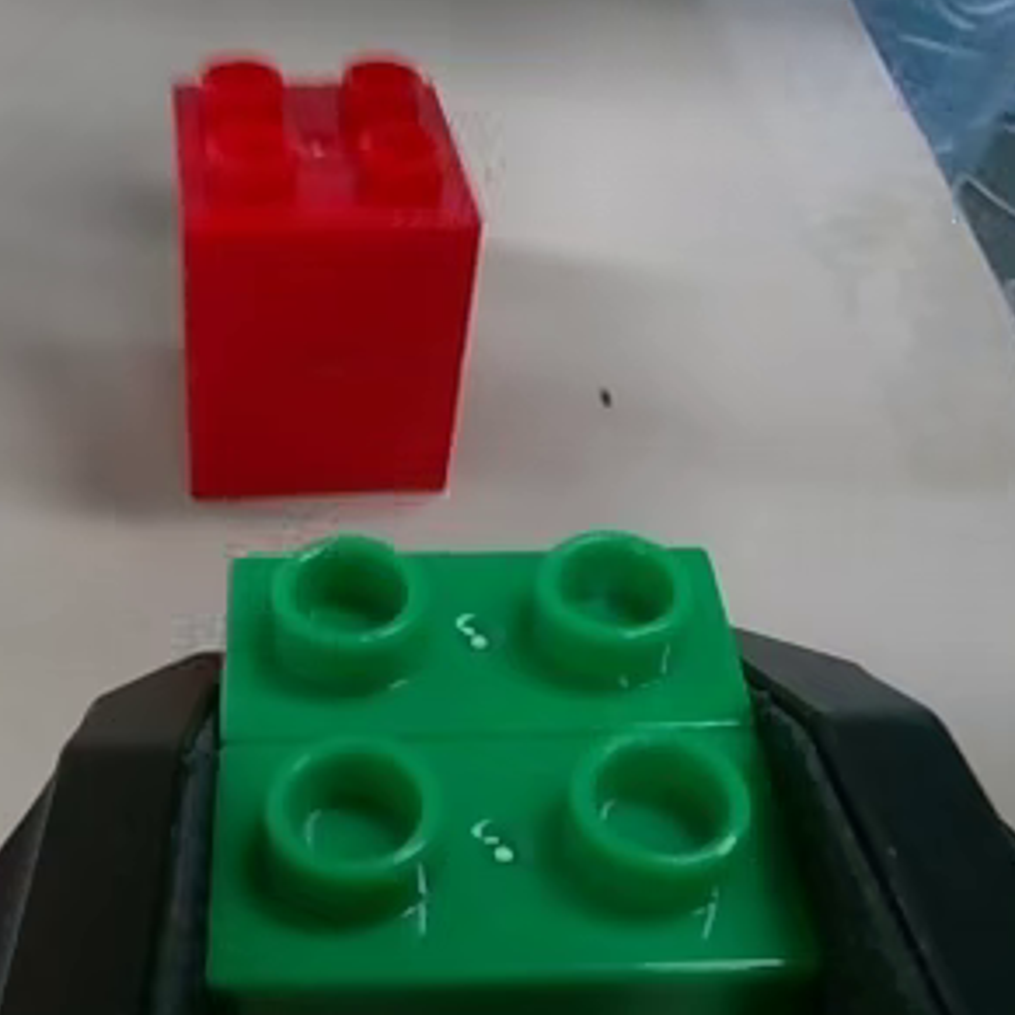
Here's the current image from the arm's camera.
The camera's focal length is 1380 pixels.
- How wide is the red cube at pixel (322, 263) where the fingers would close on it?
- 1.2 inches.
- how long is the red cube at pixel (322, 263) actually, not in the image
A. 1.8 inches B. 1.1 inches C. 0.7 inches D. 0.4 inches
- A. 1.8 inches
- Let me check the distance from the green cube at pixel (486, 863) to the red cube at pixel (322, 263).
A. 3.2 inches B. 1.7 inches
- A. 3.2 inches
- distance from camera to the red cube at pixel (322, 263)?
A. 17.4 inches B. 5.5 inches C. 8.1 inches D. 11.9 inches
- B. 5.5 inches
